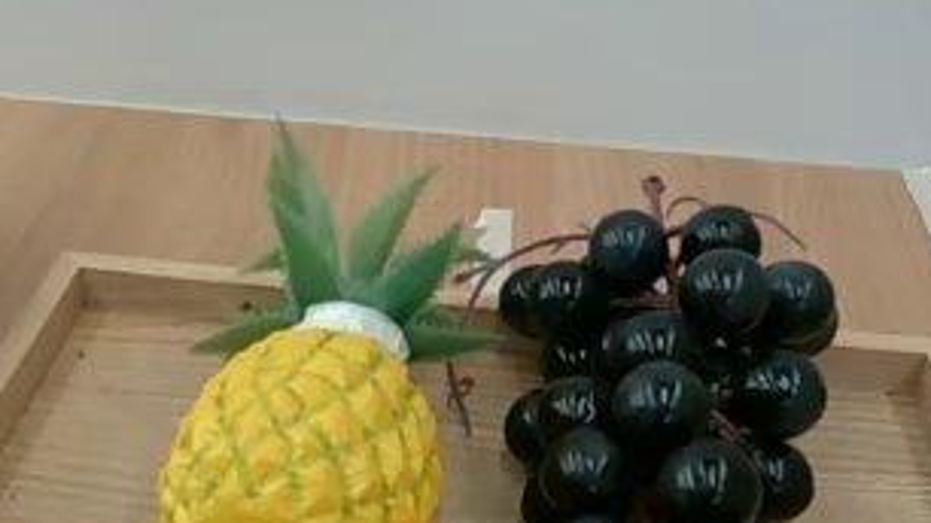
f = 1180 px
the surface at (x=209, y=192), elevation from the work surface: 0.0 inches.
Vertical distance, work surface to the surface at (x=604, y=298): 1.9 inches.
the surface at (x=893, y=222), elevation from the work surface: 0.0 inches.
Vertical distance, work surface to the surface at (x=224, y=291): 0.8 inches.
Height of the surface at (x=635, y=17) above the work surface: 2.1 inches.
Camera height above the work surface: 8.6 inches.
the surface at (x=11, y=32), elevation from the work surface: 1.1 inches.
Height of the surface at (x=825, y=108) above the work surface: 0.9 inches.
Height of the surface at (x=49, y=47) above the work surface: 0.9 inches.
